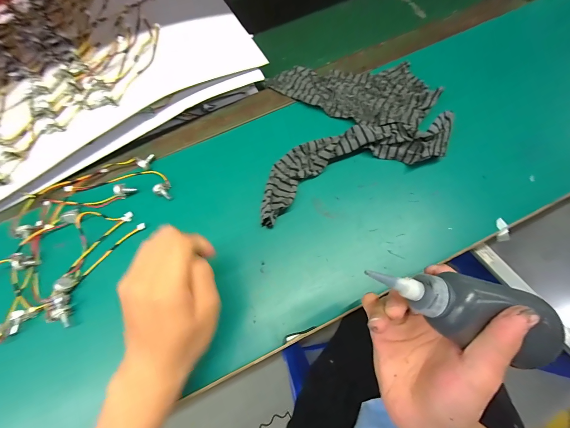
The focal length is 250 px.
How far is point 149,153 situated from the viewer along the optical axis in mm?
365

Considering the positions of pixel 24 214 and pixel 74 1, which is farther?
pixel 74 1

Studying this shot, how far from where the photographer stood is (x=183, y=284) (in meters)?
0.190

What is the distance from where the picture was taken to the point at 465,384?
17.5cm

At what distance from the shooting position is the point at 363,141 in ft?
1.081

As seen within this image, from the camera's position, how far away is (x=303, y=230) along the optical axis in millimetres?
319

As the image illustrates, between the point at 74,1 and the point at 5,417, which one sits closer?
the point at 74,1

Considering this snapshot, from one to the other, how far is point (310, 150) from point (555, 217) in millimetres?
821

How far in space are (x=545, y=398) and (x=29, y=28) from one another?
162.3 centimetres

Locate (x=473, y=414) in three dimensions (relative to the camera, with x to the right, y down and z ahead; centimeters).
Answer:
(13.1, 13.9, 17.3)

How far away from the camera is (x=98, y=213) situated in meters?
0.337

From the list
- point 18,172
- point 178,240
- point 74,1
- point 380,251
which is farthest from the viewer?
point 74,1

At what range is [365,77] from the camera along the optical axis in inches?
15.14

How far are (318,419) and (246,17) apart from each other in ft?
2.942

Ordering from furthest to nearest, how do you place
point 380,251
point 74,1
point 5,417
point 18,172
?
point 5,417, point 74,1, point 18,172, point 380,251

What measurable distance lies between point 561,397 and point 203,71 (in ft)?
4.497

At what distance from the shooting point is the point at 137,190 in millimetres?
345

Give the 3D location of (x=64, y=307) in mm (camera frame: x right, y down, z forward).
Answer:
(-253, 106, 285)

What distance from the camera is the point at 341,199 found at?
0.332 metres

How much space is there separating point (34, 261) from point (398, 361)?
1.441 feet

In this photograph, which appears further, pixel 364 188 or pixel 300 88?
pixel 300 88

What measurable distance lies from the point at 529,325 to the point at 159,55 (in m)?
0.496

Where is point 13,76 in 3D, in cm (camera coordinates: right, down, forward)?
(-38.6, -19.6, 35.4)
